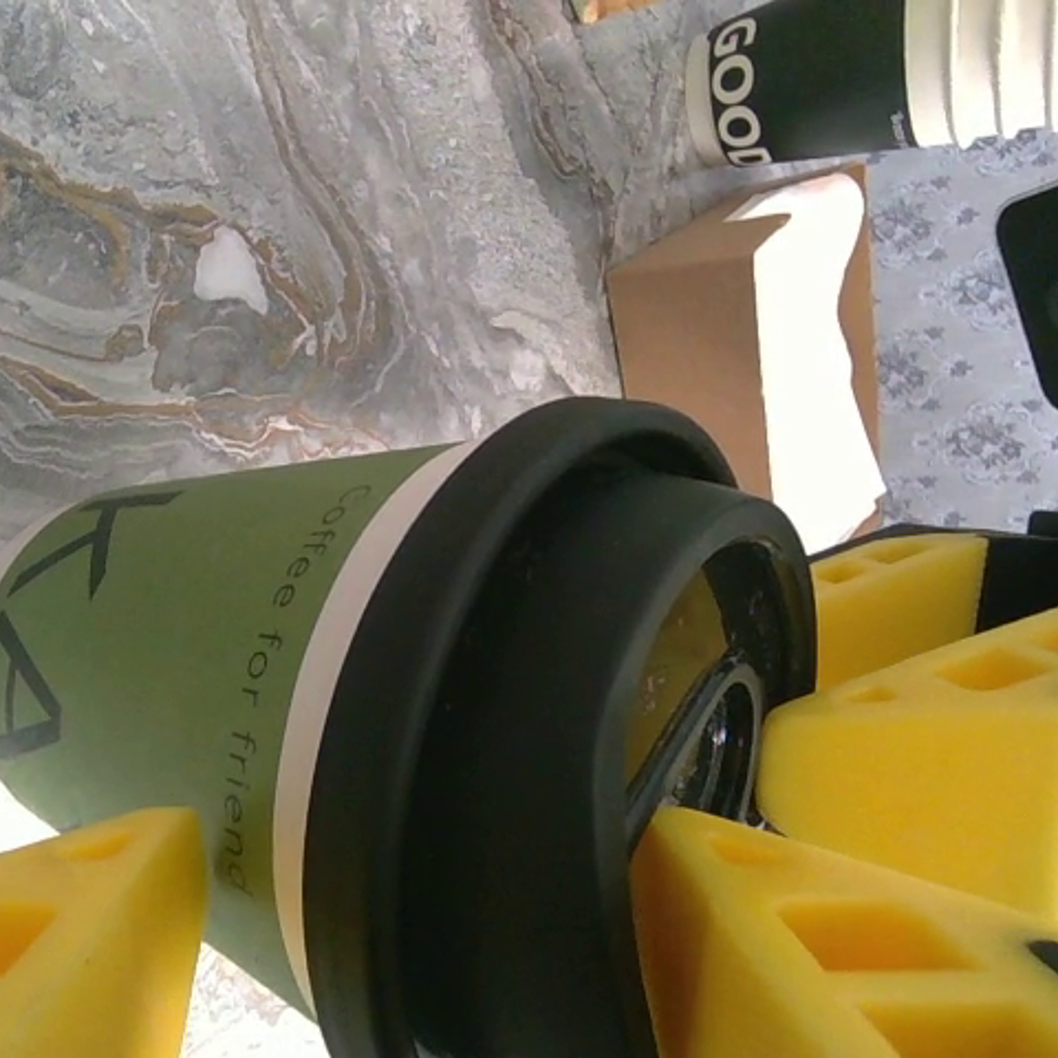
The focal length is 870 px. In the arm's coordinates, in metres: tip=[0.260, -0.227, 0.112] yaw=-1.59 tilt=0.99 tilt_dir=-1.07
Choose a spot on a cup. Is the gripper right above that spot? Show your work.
Cup: at (799, 78)
Where the gripper would land: (417, 855)
Gap right in the image: about 0.324 m
Gap up in the image: about 0.225 m
Image right, in the arm's axes = (cos(yaw), sin(yaw)) = (cos(-1.59), sin(-1.59)) = (-0.019, -1.000)
Image up, in the arm's axes = (-sin(yaw), cos(yaw)) = (1.000, -0.019)
Move = gap right * image right + gap up * image up = 0.324 * (-0.019, -1.000) + 0.225 * (1.000, -0.019) = (0.219, -0.328) m
Goal = tip + move = (0.260, -0.227) + (0.219, -0.328) = (0.479, -0.555) m
Distance to move = sqrt(0.219^2 + (-0.328)^2) = 0.394 m
Lined up (within 0.02 m)? 0.394 >= 0.02, so no
